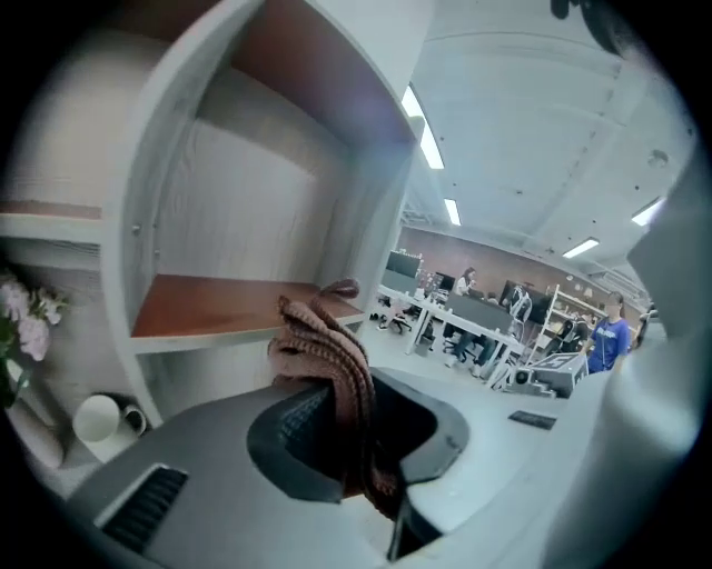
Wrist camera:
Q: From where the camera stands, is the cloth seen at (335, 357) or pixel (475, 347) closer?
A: Closer: the cloth seen at (335, 357)
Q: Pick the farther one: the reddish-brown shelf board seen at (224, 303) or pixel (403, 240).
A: I'd go with pixel (403, 240).
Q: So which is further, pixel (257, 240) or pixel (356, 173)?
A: My answer is pixel (356, 173).
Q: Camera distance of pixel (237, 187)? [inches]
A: Maybe 6.7 inches.
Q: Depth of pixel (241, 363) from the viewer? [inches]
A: I'd estimate 10.0 inches.
